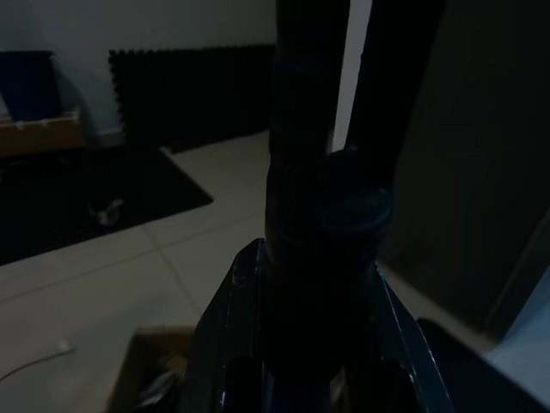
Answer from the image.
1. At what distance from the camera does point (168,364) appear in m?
0.726m
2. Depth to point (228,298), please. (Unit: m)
0.071m
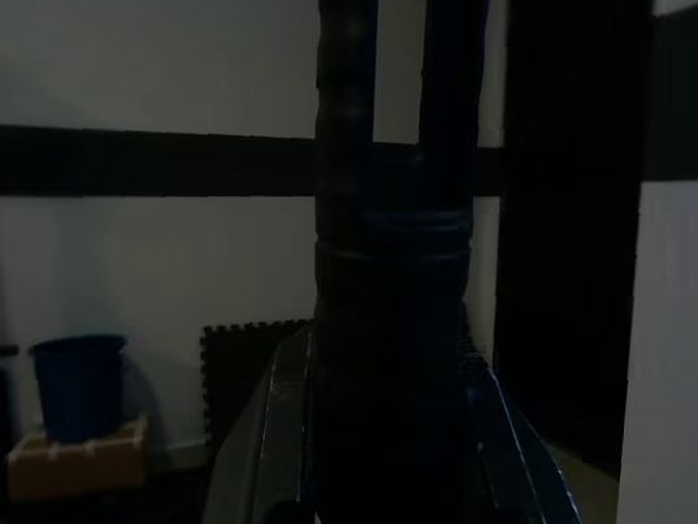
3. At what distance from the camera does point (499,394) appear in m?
0.075m
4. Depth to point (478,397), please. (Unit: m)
0.073m
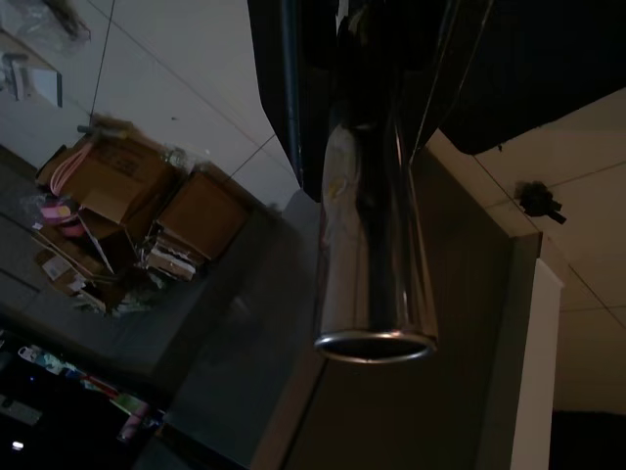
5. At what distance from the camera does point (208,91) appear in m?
1.056m
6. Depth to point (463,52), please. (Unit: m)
0.065m
